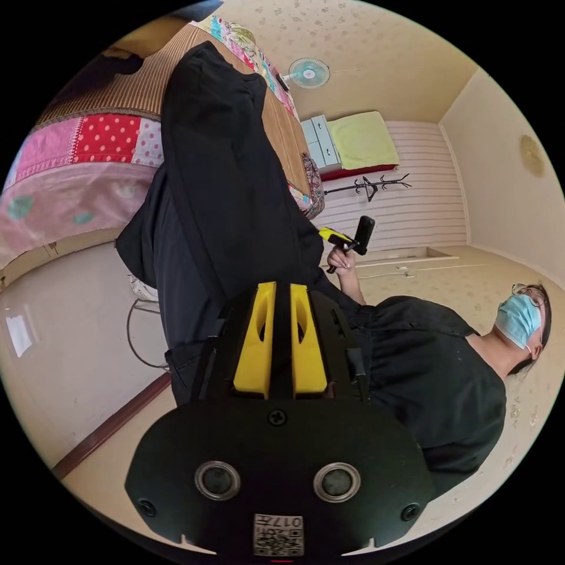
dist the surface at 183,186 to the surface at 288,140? about 97.2cm
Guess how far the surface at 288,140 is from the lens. about 77.2cm
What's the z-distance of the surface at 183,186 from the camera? about 18.4cm
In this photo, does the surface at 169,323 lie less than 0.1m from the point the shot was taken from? no
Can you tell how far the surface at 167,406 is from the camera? about 51.8cm
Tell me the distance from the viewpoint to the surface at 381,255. about 251.0cm
